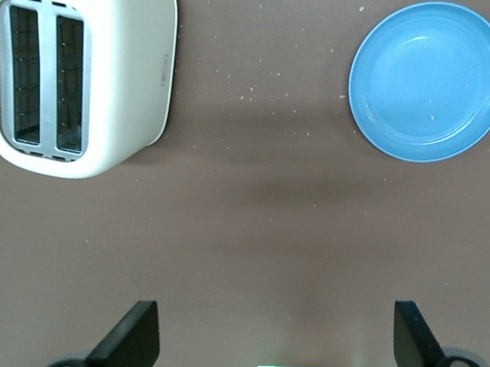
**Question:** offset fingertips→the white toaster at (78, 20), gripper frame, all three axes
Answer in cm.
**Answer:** 20.4 centimeters left, then 17.5 centimeters up, then 22.9 centimeters forward

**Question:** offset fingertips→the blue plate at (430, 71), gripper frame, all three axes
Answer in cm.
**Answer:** 17.2 centimeters right, then 14.2 centimeters up, then 35.7 centimeters forward

